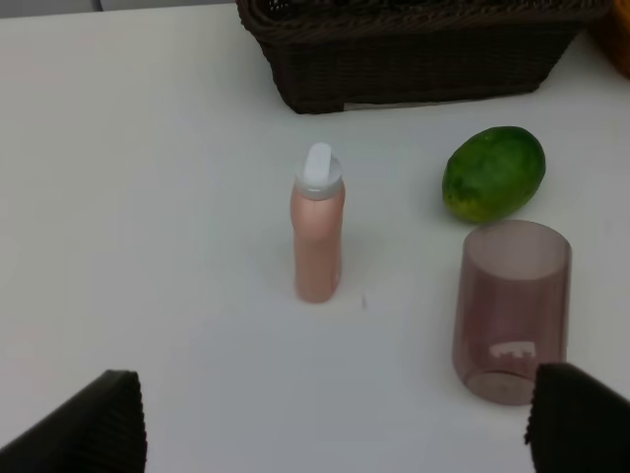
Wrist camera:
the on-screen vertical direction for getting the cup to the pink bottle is up
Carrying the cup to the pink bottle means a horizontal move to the left in the frame.
